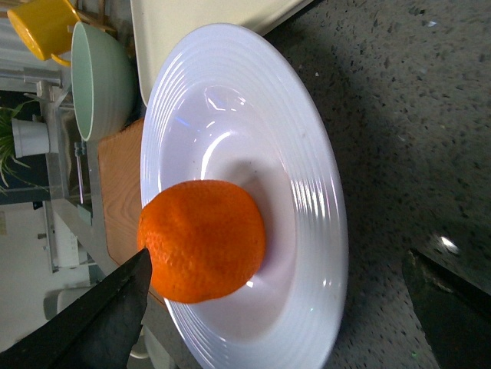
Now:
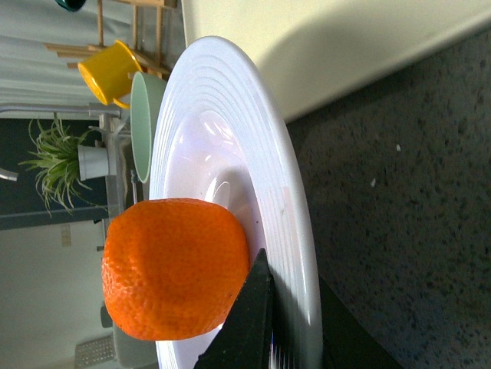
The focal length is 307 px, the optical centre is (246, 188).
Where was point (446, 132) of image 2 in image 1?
[352, 54]
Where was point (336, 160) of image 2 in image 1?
hidden
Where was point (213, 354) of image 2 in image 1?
on the gripper
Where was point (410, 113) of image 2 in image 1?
[325, 41]
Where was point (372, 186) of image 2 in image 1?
hidden
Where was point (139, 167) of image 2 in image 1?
[82, 129]
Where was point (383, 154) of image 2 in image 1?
[305, 82]
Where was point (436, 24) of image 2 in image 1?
out of view
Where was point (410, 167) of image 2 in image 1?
[325, 89]
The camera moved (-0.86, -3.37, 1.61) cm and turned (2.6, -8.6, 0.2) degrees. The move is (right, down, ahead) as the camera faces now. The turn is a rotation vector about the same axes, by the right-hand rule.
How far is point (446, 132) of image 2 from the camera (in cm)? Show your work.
Same point in image 1: (352, 54)
Lens distortion: small
Without the rotation = (352, 54) rotated by (-2.6, 8.6, -0.2) degrees = (404, 62)
Parallax in y = 62 - 132 = -70 px
Pixels from centre = 62 - 188 = -126 px
Depth = (focal length * move down - pixels from centre * move ahead) / parallax = (307 * (-3.37) - (-126) * 1.61) / (-70) = (-1034.59 - (-202.86)) / (-70) = -831.73 / (-70) = 11.9 cm
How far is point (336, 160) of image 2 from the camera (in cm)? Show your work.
Same point in image 1: hidden, so can't triangulate
Depth ≈ 16.8 cm
